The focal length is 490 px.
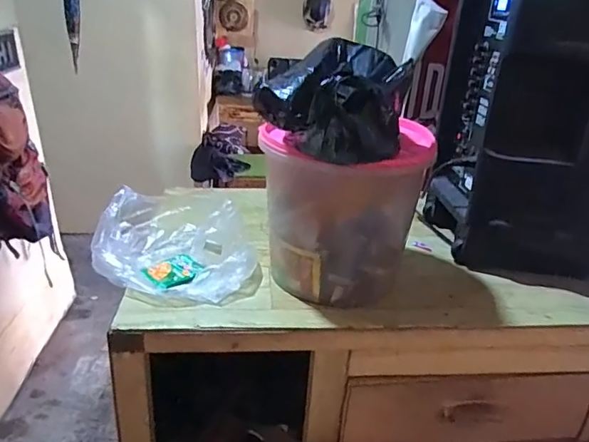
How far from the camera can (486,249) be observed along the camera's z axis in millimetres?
870

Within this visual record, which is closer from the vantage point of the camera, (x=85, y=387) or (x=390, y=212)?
(x=390, y=212)

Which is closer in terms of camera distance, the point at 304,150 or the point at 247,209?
the point at 304,150

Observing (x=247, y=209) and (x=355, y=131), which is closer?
(x=355, y=131)

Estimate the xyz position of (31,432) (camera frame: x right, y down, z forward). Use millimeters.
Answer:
(-966, 776, 1811)

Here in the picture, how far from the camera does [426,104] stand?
4.371 ft

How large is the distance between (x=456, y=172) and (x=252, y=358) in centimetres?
53.3

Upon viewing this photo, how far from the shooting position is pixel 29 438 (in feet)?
5.854

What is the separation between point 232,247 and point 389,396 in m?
0.331

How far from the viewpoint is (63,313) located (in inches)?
98.85

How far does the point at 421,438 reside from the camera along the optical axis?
2.498 ft

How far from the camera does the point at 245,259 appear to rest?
0.763 metres

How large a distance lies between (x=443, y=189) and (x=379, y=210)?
1.098ft

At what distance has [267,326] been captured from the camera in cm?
69.6

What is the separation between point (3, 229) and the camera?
1608 mm

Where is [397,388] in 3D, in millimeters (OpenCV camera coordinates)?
(156, 254, 745)

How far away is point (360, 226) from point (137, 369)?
1.246 ft

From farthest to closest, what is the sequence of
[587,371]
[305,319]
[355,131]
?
[587,371] > [305,319] > [355,131]

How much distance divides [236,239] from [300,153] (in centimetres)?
21.0

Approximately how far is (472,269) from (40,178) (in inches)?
61.37

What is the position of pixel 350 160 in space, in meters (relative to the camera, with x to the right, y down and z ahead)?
(0.069, -0.075, 0.610)

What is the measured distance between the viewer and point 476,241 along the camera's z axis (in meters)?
0.862

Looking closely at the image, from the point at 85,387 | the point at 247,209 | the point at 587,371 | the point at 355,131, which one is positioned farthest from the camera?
the point at 85,387
